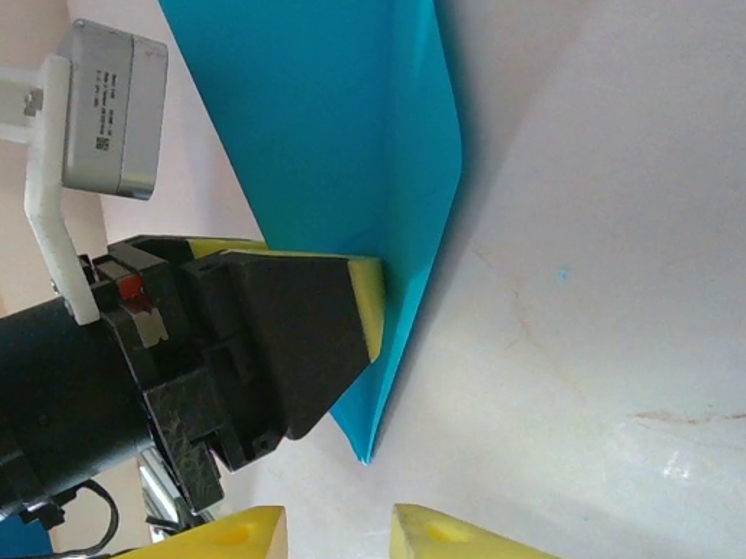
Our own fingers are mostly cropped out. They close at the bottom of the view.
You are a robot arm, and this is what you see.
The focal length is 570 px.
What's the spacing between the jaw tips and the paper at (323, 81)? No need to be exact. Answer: ~6 inches.
